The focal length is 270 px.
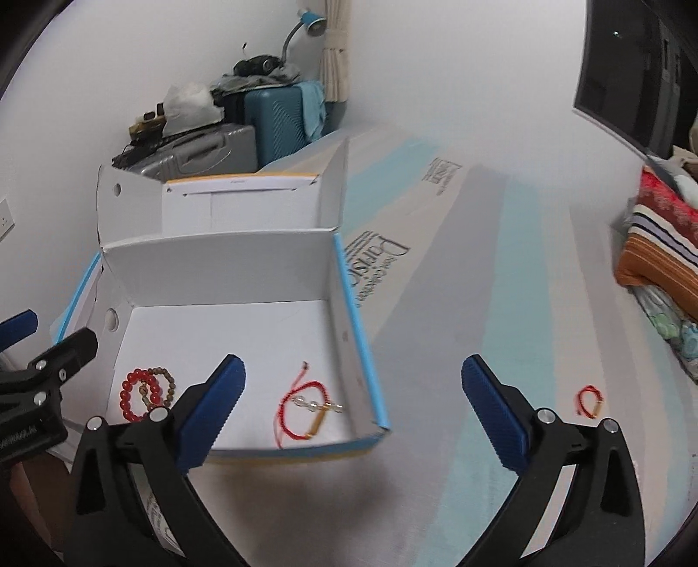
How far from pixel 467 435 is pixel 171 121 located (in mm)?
963

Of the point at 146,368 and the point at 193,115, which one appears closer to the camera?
the point at 146,368

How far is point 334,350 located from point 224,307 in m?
0.170

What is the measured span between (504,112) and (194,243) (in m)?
1.104

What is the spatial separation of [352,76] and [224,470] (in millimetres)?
1335

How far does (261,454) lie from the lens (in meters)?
0.153

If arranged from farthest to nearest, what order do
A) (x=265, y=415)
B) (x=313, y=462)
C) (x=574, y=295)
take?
(x=574, y=295)
(x=265, y=415)
(x=313, y=462)

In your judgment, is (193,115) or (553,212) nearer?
(193,115)

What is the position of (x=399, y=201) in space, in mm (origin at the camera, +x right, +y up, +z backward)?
(114, 219, -676)

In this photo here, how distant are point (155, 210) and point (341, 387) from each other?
48.0 centimetres

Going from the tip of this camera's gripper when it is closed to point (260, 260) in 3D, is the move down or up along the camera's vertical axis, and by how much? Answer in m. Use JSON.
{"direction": "up", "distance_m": 0.067}

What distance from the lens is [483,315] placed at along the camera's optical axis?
0.414 m

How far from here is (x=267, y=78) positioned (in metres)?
0.726

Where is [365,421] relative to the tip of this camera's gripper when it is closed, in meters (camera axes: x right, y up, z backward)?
(0.007, -0.077, -0.073)

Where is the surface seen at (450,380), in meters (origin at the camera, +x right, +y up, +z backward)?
(0.123, -0.125, -0.319)

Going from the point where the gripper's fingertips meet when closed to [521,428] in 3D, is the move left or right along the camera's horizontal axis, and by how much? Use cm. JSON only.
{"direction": "right", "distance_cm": 4.7}

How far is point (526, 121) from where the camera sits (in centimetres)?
74.6

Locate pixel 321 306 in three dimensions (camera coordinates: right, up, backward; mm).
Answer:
(-49, -31, -379)

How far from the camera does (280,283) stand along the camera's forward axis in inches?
13.86

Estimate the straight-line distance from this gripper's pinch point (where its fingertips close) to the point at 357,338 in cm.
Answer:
8.6

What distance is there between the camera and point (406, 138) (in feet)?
3.221

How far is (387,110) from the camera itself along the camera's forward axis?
0.983 m

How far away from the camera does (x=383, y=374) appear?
319mm

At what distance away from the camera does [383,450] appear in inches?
9.81

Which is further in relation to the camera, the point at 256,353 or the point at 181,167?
the point at 181,167

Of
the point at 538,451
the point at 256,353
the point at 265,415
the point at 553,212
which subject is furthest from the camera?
the point at 553,212

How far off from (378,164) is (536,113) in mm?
690
